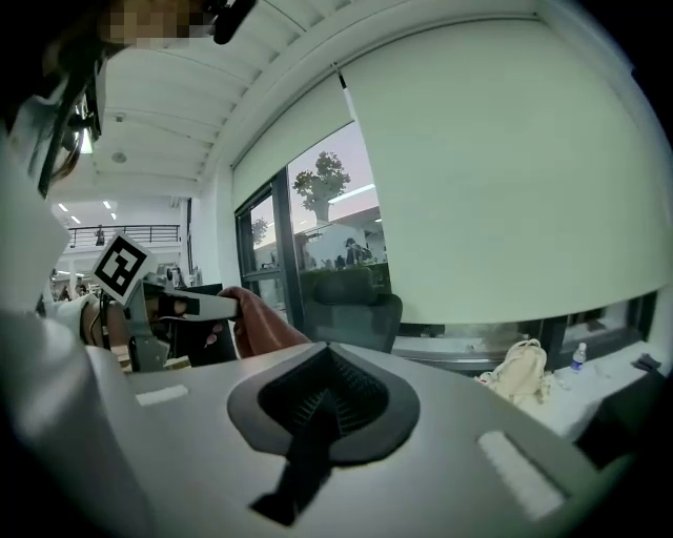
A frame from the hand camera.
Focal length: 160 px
| farther from camera (the spot at 285,166 vs the spot at 333,293) | the spot at 285,166 |
| farther from camera (the spot at 389,208 vs the spot at 471,288) | the spot at 389,208 |
| farther from camera (the spot at 321,226 vs the spot at 400,189) | the spot at 321,226 |
| the spot at 305,273 depth | 125.9 cm |
